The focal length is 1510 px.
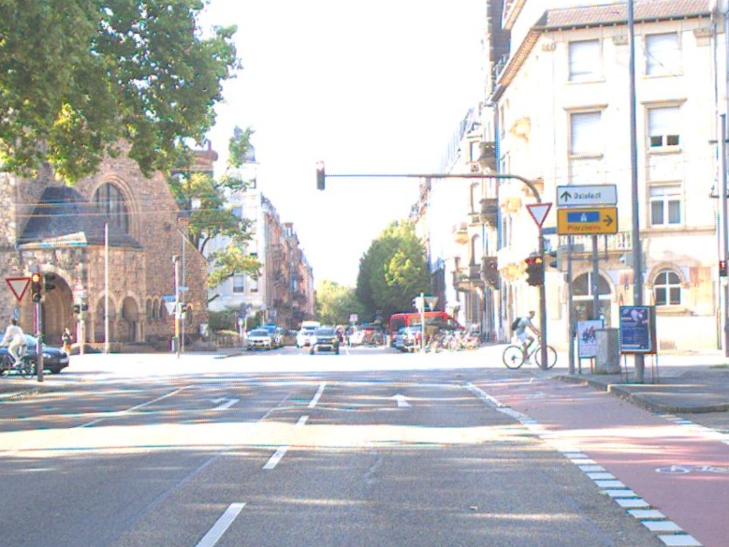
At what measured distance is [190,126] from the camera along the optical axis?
45.3m

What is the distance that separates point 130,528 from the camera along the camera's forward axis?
1108 centimetres

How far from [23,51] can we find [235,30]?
36.9 feet

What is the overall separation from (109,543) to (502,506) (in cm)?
341

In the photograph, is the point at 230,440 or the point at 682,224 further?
the point at 682,224

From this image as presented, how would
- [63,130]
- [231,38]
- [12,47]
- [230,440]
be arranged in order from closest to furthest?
[230,440], [12,47], [63,130], [231,38]

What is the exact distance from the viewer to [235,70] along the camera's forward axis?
44.4m

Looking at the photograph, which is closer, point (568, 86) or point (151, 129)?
point (151, 129)

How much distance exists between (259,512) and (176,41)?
31.3 m

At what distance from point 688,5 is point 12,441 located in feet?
186

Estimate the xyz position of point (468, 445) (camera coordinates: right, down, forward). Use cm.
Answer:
(124, 196, 1804)

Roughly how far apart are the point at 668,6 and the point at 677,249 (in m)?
11.3

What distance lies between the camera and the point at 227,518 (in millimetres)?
11592

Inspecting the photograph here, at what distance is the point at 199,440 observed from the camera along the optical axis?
19395mm

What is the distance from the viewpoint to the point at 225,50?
44623 millimetres

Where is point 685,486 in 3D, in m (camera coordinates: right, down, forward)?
(2.89, 1.83, 13.41)

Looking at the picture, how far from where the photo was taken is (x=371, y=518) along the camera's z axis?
11.5m

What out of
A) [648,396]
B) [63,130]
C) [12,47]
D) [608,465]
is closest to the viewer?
[608,465]

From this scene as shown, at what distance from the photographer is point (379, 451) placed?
17.5 m

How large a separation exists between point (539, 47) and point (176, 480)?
6303 centimetres

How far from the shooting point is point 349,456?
16.9 meters

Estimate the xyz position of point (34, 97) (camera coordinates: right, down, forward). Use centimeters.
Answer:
(-868, -440, 4057)

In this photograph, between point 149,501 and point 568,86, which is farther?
point 568,86
